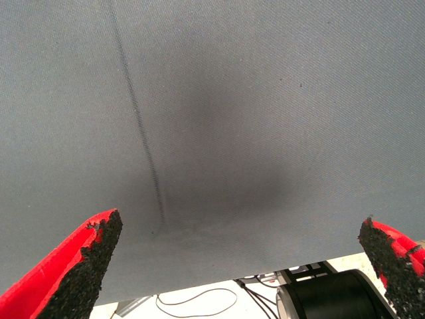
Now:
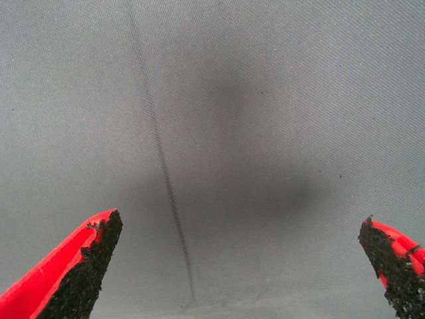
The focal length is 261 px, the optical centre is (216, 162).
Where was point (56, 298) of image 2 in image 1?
on the gripper
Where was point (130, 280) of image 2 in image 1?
[99, 204]
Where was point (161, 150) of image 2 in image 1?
[123, 53]
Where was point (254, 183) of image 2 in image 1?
[218, 92]
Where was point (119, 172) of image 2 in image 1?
[81, 78]
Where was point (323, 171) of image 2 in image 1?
[284, 80]
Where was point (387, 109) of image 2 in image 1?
[342, 13]
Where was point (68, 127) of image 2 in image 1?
[24, 25]
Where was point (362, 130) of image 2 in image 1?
[319, 35]
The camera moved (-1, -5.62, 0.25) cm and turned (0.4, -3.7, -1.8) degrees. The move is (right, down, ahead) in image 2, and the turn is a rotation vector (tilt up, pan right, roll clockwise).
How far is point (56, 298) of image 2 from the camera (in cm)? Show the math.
Match in image 1: it moves with the camera, so can't triangulate
Estimated depth ≈ 6.2 cm
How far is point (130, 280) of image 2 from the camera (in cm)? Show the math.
Match in image 1: (99, 204)
Lens distortion: small
Without the rotation = (99, 204) rotated by (-0.4, 3.7, 1.8) degrees = (117, 201)
Disparity in y = 201 - 280 = -79 px
Pixels from centre = 201 - 162 = 39 px
Depth = (focal length * move down - pixels from centre * move ahead) / disparity = (261 * (-5.62) - 39 * 0.25) / (-79) = (-1466.82 - 9.75) / (-79) = -1476.57 / (-79) = 18.7 cm
